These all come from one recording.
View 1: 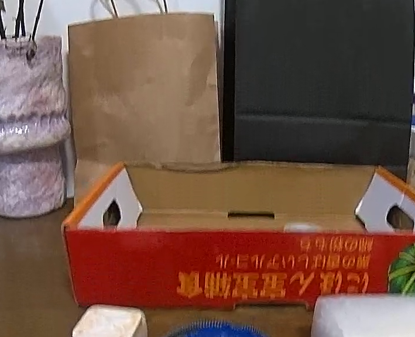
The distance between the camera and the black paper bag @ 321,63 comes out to 553 mm.
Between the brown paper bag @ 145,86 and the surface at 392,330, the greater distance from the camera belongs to the brown paper bag @ 145,86.
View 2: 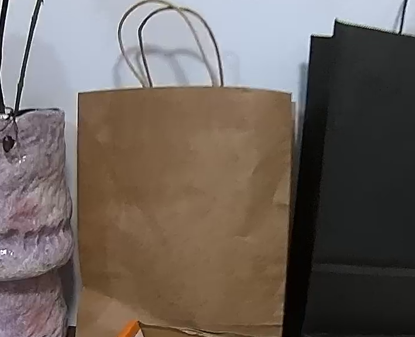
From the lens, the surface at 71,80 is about 453 mm away.
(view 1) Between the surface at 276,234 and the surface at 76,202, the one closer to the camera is the surface at 276,234.
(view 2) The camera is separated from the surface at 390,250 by 342 mm.
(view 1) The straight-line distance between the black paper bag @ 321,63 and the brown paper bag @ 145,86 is 234 mm.
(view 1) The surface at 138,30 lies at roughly 578 mm from the camera.
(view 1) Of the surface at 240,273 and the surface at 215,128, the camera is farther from the surface at 215,128.
